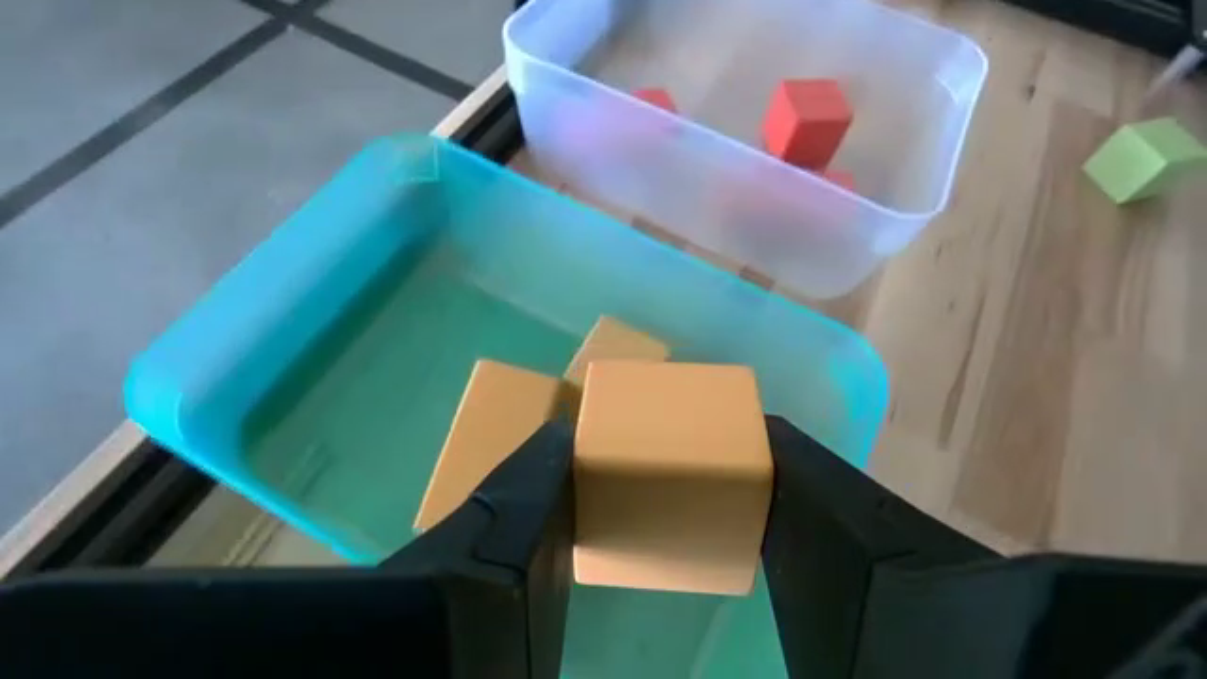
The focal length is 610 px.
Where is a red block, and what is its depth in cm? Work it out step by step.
Pixel: (806, 121)
Endpoints: (770, 106), (843, 133)
Span in pixels = sqrt((843 - 770)**2 + (133 - 106)**2) = 78 px
True span ~ 3.8 cm
Depth = focal length * true span / span in pixels = 610 * 3.8 / 78 = 29.7 cm
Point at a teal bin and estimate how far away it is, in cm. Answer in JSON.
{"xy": [438, 266], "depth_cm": 25.6}
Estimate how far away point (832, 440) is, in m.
0.20
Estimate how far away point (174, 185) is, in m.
1.35
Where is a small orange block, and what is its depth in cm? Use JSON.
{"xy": [672, 449], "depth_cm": 9.0}
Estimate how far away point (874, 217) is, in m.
0.22
